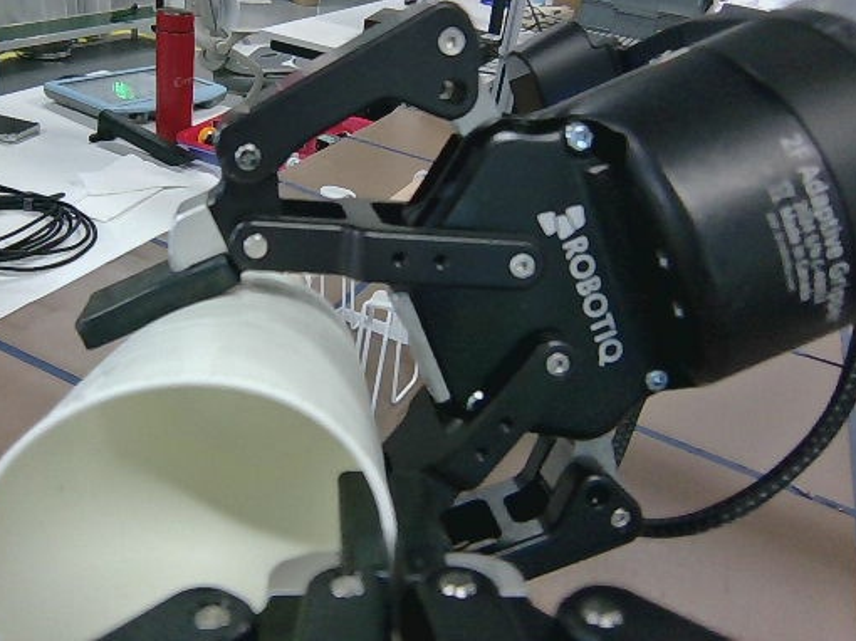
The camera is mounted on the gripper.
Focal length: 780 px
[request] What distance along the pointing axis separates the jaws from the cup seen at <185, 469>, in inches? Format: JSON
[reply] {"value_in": 1.5}
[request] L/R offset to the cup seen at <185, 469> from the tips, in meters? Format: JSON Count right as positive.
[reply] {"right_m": -0.051}
